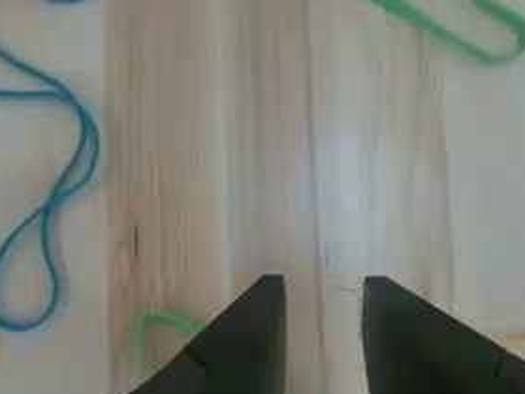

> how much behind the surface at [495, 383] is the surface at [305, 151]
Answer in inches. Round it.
7 in
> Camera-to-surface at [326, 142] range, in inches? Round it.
9 in
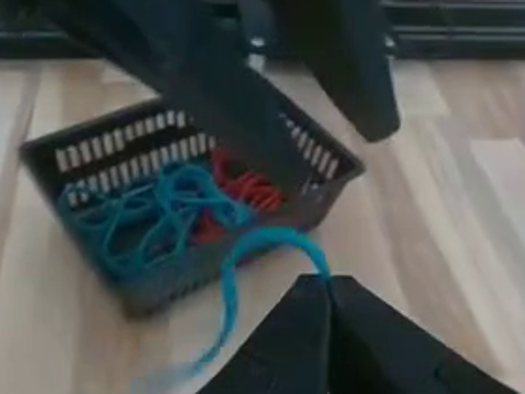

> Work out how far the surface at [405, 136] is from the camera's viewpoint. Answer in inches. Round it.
17 in
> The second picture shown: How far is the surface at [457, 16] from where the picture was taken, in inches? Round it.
22 in
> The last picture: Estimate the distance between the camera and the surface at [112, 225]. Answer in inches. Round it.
14 in
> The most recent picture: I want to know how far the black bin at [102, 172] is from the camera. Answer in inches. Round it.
14 in
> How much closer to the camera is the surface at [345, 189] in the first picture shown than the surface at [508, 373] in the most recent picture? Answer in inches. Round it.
3 in
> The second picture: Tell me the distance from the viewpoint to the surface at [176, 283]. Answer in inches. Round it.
12 in
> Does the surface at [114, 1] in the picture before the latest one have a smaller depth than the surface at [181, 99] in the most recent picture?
no
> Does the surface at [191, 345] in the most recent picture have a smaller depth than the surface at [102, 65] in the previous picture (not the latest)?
no
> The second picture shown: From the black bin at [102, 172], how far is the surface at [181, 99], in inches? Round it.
10 in
